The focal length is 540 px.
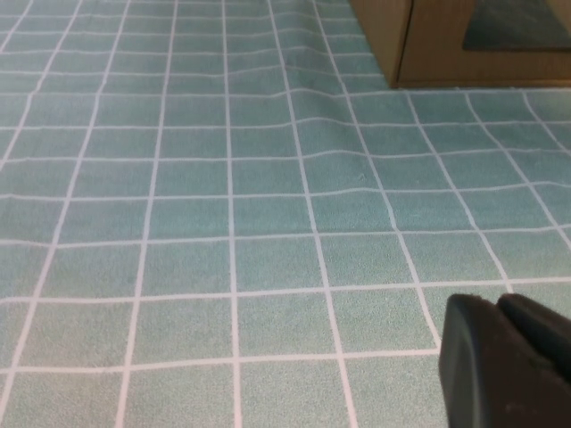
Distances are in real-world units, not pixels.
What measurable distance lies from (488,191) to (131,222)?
0.676ft

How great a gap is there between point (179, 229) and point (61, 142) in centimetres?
11.5

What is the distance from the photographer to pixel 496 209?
311 mm

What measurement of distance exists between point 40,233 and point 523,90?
35.5 centimetres

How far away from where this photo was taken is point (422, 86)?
0.416 m

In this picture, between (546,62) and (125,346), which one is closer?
(125,346)

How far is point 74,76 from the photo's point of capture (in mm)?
409

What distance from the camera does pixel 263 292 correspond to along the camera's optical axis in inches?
10.11

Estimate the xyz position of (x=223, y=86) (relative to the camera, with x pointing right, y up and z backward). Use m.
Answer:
(-0.047, 0.098, -0.405)

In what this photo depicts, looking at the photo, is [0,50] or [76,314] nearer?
[76,314]

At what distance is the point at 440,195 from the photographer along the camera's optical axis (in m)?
0.318

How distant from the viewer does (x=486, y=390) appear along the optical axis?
0.254 ft

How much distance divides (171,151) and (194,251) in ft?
0.299

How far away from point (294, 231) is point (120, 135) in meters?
0.141

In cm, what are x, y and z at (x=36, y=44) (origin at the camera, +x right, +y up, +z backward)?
(-20.4, 14.3, -44.6)

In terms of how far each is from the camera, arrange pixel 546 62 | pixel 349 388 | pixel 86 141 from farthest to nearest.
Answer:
pixel 546 62 > pixel 86 141 > pixel 349 388

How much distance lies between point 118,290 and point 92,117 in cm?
16.0

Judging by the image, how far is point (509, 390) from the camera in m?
0.077

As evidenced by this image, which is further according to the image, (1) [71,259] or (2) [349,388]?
(1) [71,259]

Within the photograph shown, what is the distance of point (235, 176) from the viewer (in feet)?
1.064

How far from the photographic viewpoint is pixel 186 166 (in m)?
0.329

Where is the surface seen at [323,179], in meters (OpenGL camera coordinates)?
(0.022, 0.024, -0.325)

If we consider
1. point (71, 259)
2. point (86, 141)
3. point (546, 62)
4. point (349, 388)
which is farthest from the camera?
point (546, 62)
